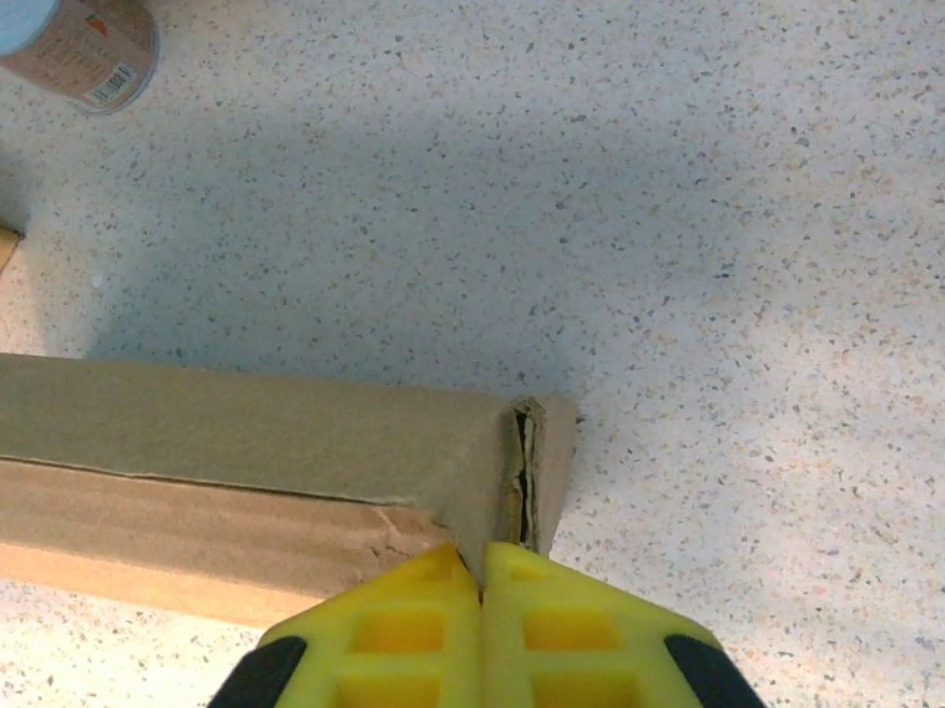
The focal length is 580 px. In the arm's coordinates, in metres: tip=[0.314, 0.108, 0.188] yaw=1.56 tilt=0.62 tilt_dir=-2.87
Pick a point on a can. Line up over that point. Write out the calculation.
Can: at (86, 50)
Where the gripper would land: (557, 486)
Error right in the image: about -0.235 m
Error up in the image: about 0.227 m
Image right, in the arm's axes = (cos(yaw), sin(yaw)) = (cos(1.56), sin(1.56)) = (0.011, 1.000)
Image up, in the arm's axes = (-sin(yaw), cos(yaw)) = (-1.000, 0.011)
Move = error right * image right + error up * image up = -0.235 * (0.011, 1.000) + 0.227 * (-1.000, 0.011) = (-0.230, -0.233) m
New position = tip + move = (0.314, 0.108) + (-0.230, -0.233) = (0.084, -0.125) m
Length of the move = sqrt((-0.230)^2 + (-0.233)^2) = 0.327 m
Lined up already (within 0.02 m)? 0.327 >= 0.02, so no
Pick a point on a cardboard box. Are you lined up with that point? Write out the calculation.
Cardboard box: at (234, 497)
Where the gripper would land: (557, 486)
Error right in the image: about -0.043 m
Error up in the image: about 0.013 m
Image right, in the arm's axes = (cos(yaw), sin(yaw)) = (cos(1.56), sin(1.56)) = (0.011, 1.000)
Image up, in the arm's axes = (-sin(yaw), cos(yaw)) = (-1.000, 0.011)
Move = error right * image right + error up * image up = -0.043 * (0.011, 1.000) + 0.013 * (-1.000, 0.011) = (-0.013, -0.043) m
New position = tip + move = (0.314, 0.108) + (-0.013, -0.043) = (0.301, 0.065) m
Length of the move = sqrt((-0.013)^2 + (-0.043)^2) = 0.045 m
Lined up (within 0.02 m)? 0.045 >= 0.02, so no
